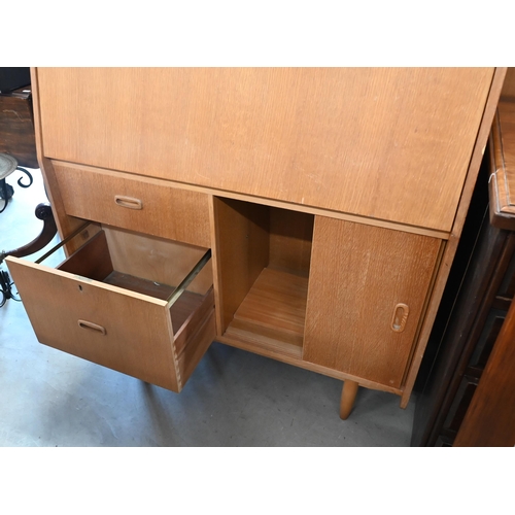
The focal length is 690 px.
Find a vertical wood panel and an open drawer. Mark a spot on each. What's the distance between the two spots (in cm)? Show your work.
Vertical wood panel: pixel (365, 297), depth ~ 139.8 cm
Open drawer: pixel (124, 305), depth ~ 136.9 cm
Difference across the image ~ 48.2 cm
Depth difference = 139.8 - 136.9 = 2.9 cm
Distance = sqrt(difference across the image**2 + depth difference**2) = sqrt(48.2**2 + 2.9**2) = 48.3 cm
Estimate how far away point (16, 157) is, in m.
1.788
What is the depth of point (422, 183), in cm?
123.2
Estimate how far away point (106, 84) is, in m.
1.383
